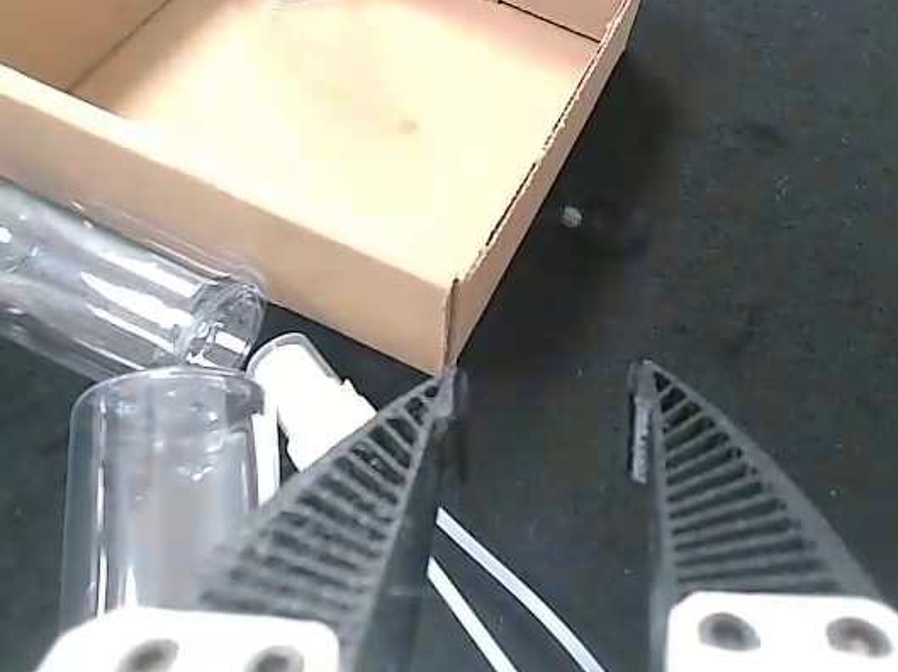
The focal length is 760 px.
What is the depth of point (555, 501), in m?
0.222
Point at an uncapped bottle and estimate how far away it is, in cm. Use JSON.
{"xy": [101, 297], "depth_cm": 21.0}
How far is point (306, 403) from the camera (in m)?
0.205
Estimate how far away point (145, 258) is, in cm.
21.6
